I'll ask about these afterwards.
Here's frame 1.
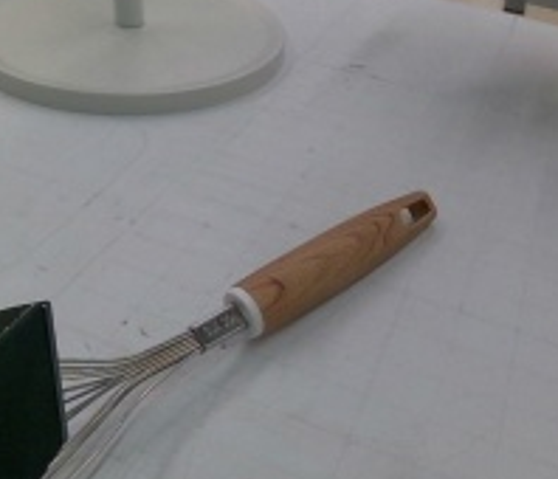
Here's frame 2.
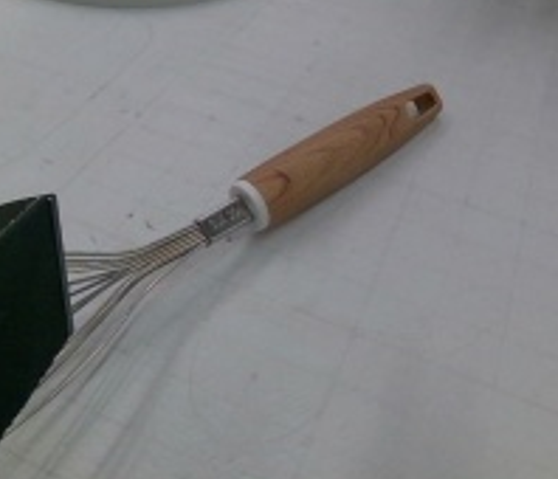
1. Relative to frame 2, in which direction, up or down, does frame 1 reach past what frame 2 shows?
Up
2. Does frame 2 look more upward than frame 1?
No
